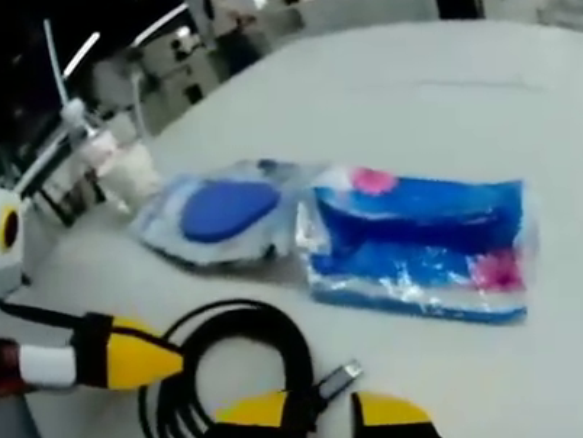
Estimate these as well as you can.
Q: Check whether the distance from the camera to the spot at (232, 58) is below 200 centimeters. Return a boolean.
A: false
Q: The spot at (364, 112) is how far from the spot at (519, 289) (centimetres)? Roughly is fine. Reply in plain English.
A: The straight-line distance between the spot at (519, 289) and the spot at (364, 112) is 27 centimeters.
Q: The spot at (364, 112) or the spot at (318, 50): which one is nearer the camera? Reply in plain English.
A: Out of the spot at (364, 112) and the spot at (318, 50), closest to the camera is the spot at (364, 112).
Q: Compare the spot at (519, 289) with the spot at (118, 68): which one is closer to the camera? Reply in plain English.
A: Between the spot at (519, 289) and the spot at (118, 68), the one closer to the camera is the spot at (519, 289).
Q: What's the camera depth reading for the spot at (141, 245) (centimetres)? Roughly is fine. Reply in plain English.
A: The z-distance from the camera to the spot at (141, 245) is 30 centimeters.
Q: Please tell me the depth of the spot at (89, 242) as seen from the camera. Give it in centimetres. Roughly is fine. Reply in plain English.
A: The camera is separated from the spot at (89, 242) by 39 centimeters.
